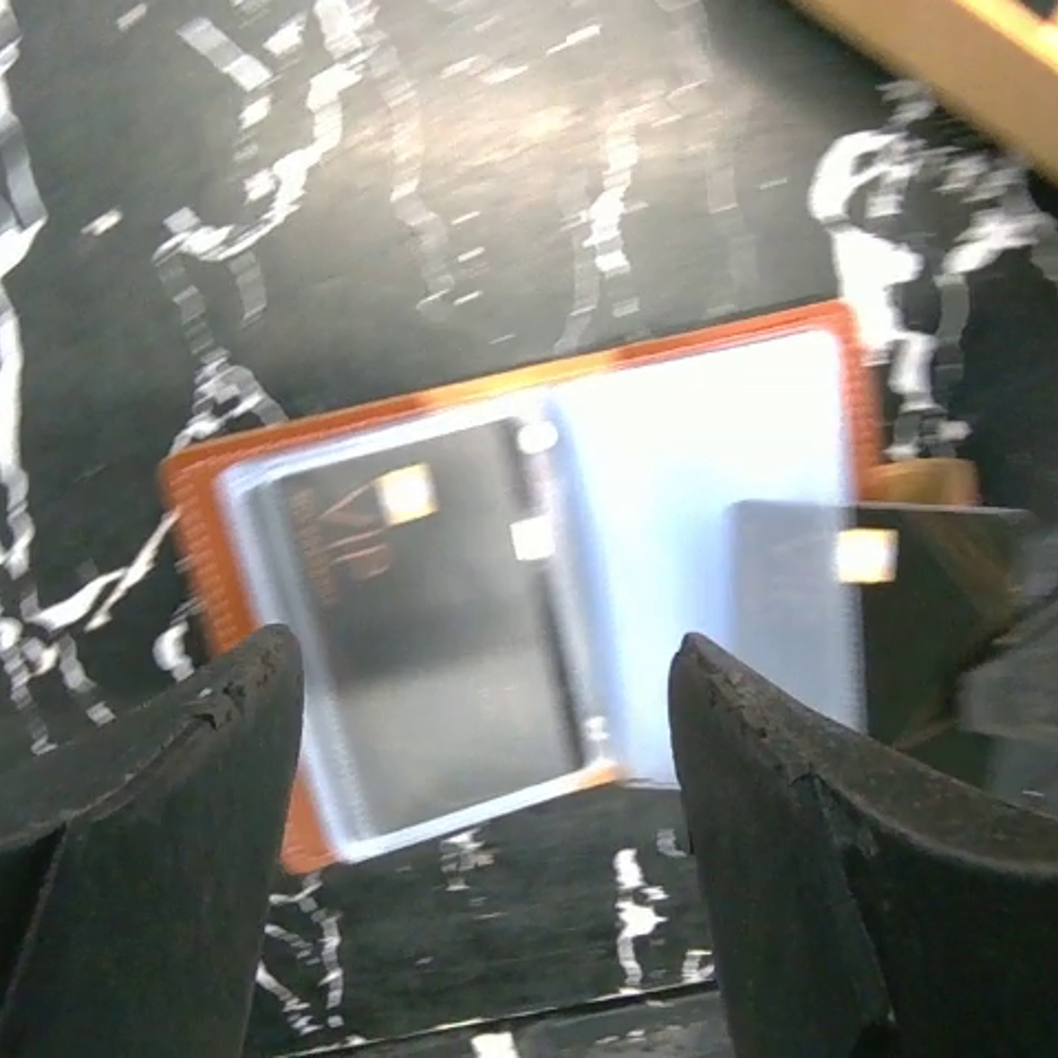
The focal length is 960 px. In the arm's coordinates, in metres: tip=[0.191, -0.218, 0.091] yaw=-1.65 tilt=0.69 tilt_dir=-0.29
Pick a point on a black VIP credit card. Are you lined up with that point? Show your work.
Black VIP credit card: pixel (413, 527)
Going straight down, the gripper lands at: (438, 566)
Gap right in the image ≈ -0.006 m
Gap up in the image ≈ 0.009 m
Image right, in the arm's axes = (cos(yaw), sin(yaw)) = (cos(-1.65), sin(-1.65)) = (-0.079, -0.997)
Image up, in the arm's axes = (-sin(yaw), cos(yaw)) = (0.997, -0.079)
Move = gap right × image right + gap up × image up = -0.006 × (-0.079, -0.997) + 0.009 × (0.997, -0.079) = (0.009, 0.005) m
Target = tip + move = (0.191, -0.218) + (0.009, 0.005) = (0.200, -0.213) m
Distance to move = √(0.009² + 0.005²) = 0.010 m
Lined up (within 0.02 m)? 0.010 < 0.02, so yes
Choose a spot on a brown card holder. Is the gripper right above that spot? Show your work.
Brown card holder: pixel (199, 463)
Going straight down, the gripper lands at: (438, 566)
Gap right in the image ≈ -0.050 m
Gap up in the image ≈ 0.021 m
Image right, in the arm's axes = (cos(yaw), sin(yaw)) = (cos(-1.65), sin(-1.65)) = (-0.079, -0.997)
Image up, in the arm's axes = (-sin(yaw), cos(yaw)) = (0.997, -0.079)
Move = gap right × image right + gap up × image up = -0.050 × (-0.079, -0.997) + 0.021 × (0.997, -0.079) = (0.025, 0.048) m
Target = tip + move = (0.191, -0.218) + (0.025, 0.048) = (0.216, -0.170) m
Distance to move = √(0.025² + 0.048²) = 0.054 m
Lined up (within 0.02 m)? 0.054 ≥ 0.02, so no
